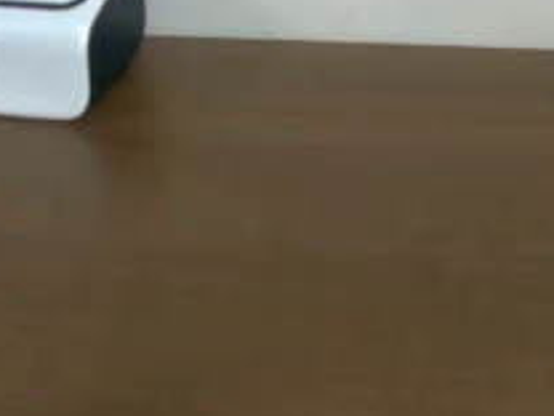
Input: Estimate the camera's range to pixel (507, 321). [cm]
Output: Estimated at 36.8 cm.
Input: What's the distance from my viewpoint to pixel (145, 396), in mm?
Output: 347 mm, roughly.
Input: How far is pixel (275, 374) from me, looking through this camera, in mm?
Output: 352 mm or so.
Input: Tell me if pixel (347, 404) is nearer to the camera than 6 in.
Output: nope
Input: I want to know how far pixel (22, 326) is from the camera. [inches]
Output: Approximately 15.2 in.
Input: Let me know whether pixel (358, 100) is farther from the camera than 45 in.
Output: nope
